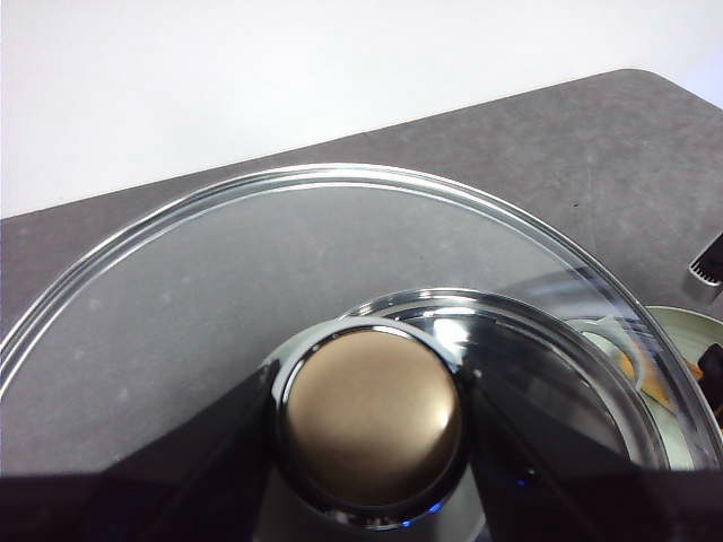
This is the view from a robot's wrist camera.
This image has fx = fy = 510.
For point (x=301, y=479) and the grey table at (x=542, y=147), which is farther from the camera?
The grey table at (x=542, y=147), it's more distant.
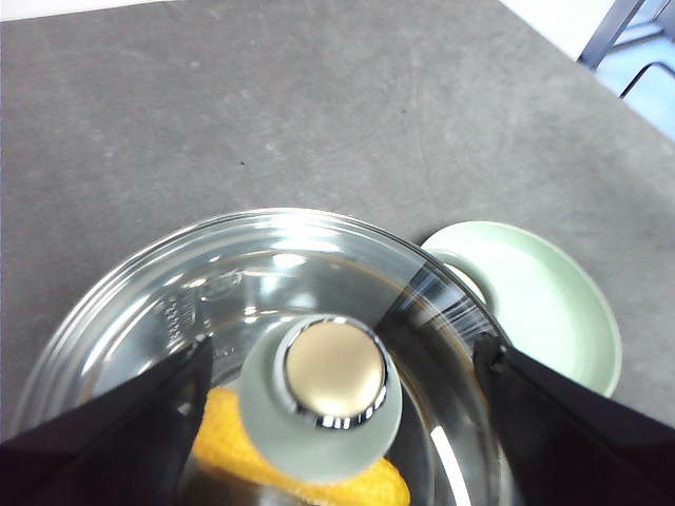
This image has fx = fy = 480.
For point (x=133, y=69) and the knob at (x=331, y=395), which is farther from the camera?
Point (x=133, y=69), it's more distant.
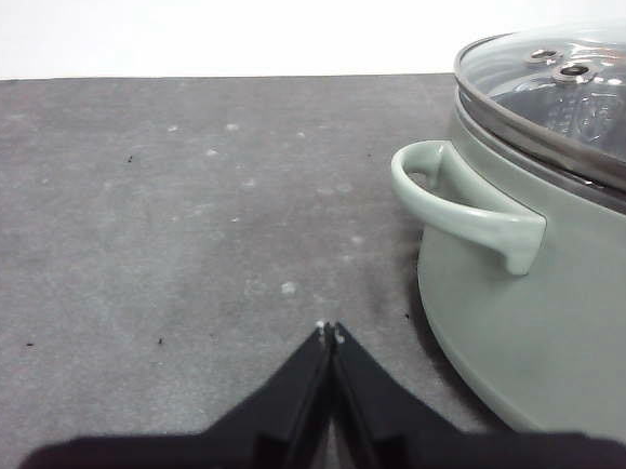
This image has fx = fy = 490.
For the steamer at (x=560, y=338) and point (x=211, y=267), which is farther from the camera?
Point (x=211, y=267), it's more distant.
